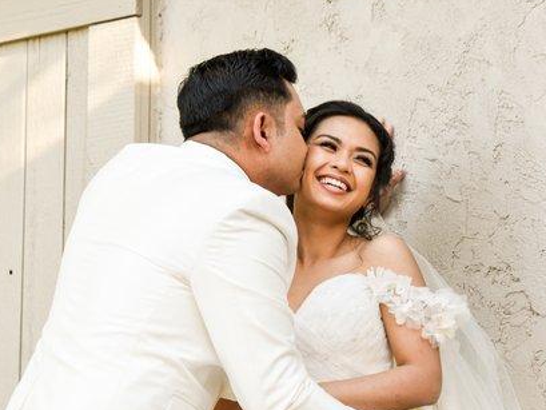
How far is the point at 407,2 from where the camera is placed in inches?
140

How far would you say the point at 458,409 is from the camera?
2.97 meters

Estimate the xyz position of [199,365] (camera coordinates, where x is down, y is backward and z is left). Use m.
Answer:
(0.35, -2.31, 0.16)

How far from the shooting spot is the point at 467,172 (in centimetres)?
337

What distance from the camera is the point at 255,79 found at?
8.88 ft

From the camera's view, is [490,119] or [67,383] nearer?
[67,383]

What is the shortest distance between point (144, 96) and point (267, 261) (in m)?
1.92

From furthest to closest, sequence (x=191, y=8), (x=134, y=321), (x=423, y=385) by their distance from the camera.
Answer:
(x=191, y=8), (x=423, y=385), (x=134, y=321)

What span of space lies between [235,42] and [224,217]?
1842 millimetres

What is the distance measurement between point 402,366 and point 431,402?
0.42ft

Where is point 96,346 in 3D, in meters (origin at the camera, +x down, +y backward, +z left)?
(0.30, -2.27, 0.38)

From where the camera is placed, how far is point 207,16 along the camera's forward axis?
4.07 meters

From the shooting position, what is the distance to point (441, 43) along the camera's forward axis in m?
3.46

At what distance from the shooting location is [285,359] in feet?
7.43

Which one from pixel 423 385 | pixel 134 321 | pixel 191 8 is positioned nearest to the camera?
pixel 134 321

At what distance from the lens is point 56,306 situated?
2.44 metres

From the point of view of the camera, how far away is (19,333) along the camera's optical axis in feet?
13.7

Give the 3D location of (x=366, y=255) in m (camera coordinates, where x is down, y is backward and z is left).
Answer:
(0.15, -3.11, -0.28)

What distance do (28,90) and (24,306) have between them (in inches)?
34.6

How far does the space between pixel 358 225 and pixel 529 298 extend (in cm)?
58

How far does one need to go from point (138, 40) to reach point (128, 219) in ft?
5.89

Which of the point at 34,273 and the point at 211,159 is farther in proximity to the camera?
the point at 34,273
